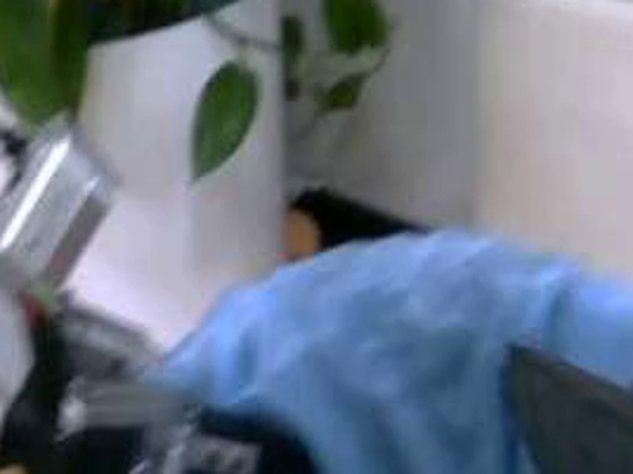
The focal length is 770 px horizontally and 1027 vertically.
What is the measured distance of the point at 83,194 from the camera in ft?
0.828

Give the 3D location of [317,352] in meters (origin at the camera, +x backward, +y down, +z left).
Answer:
(-0.285, 0.032, 0.000)

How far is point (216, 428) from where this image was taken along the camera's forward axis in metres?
0.294

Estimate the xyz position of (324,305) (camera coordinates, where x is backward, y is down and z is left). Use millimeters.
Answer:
(-282, 19, -2)

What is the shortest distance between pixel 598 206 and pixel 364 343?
0.707ft

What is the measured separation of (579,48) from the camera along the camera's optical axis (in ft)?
1.452

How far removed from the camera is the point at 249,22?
3.154 feet

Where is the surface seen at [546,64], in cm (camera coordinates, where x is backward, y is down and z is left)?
(-46.4, -6.8, -12.2)

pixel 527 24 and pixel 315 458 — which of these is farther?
pixel 527 24

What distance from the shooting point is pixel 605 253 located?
1.473ft

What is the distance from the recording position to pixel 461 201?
4.004 feet

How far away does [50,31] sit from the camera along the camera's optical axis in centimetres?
74.8

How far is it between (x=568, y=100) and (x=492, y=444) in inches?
8.40

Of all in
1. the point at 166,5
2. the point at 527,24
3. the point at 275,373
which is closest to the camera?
the point at 275,373

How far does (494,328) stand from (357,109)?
3.578 ft

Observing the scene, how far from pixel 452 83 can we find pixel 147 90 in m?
0.490

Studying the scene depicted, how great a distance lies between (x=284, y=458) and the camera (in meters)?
0.311

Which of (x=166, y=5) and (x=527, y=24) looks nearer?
(x=527, y=24)

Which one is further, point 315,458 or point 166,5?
point 166,5

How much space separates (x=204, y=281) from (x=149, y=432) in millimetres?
749

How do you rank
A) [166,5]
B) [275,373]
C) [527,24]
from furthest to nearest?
[166,5], [527,24], [275,373]

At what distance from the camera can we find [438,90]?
1.221 meters

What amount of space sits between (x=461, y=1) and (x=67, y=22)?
1.936 ft
